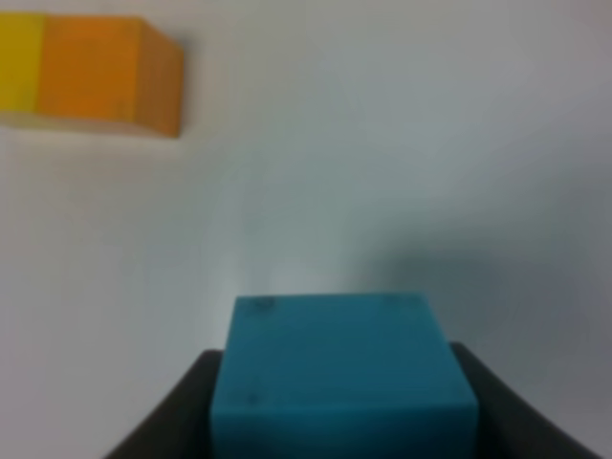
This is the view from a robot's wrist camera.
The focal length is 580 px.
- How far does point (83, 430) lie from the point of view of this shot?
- The camera sees point (83, 430) at a depth of 88 mm.
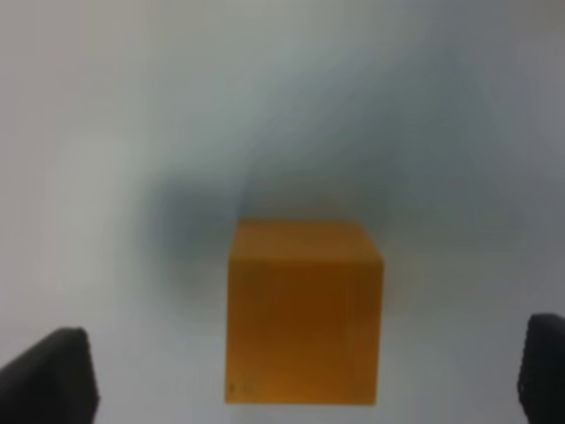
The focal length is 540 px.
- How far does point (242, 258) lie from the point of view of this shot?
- The camera sees point (242, 258) at a depth of 130 mm.
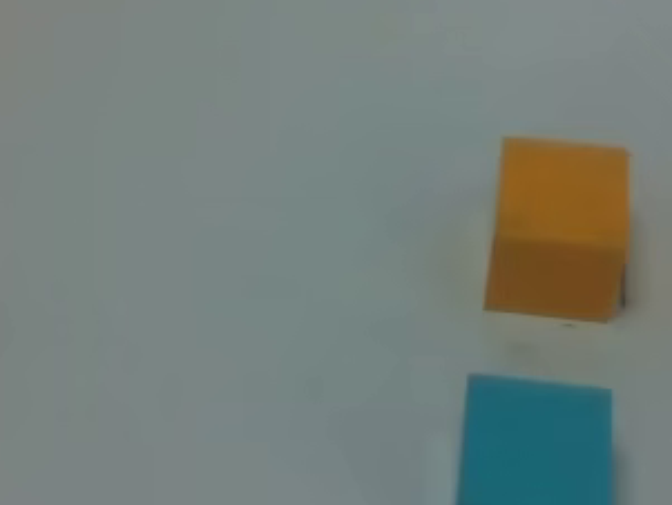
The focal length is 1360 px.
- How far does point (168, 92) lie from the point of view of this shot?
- The camera sees point (168, 92) at a depth of 497 mm.
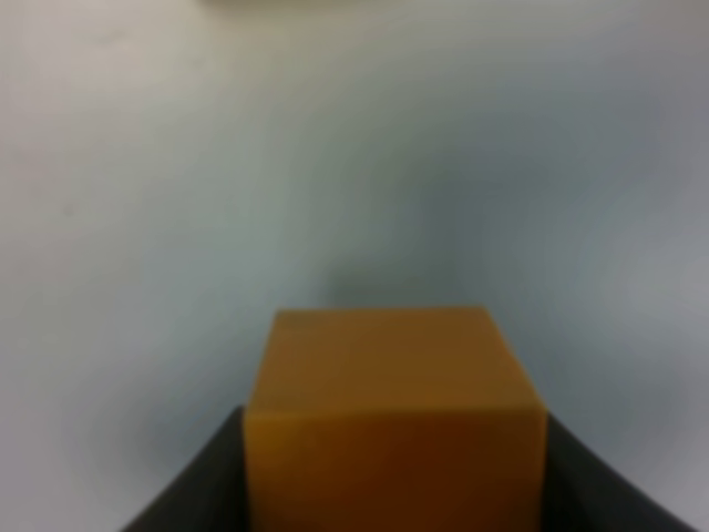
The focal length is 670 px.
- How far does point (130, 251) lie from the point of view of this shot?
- The camera sees point (130, 251) at a depth of 161 mm.
